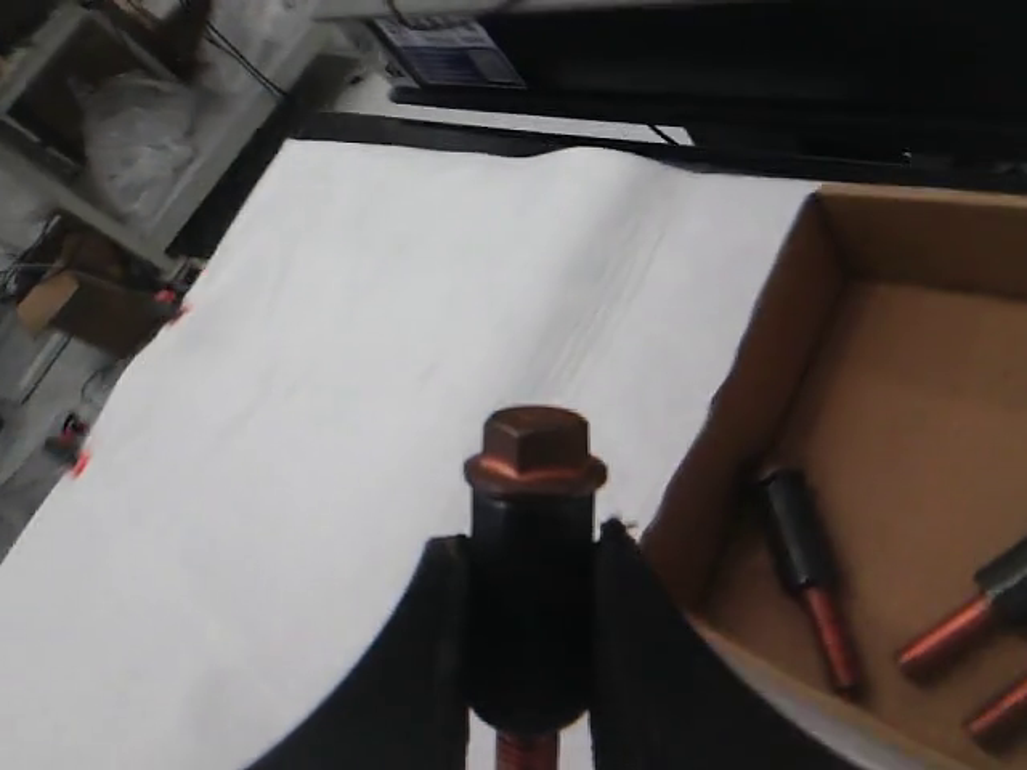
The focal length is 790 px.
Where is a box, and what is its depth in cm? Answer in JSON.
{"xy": [878, 376], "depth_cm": 28.5}
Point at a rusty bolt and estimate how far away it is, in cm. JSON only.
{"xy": [533, 445], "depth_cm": 10.3}
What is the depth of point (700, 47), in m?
0.416
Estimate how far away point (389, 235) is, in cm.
52.0
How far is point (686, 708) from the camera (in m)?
0.074
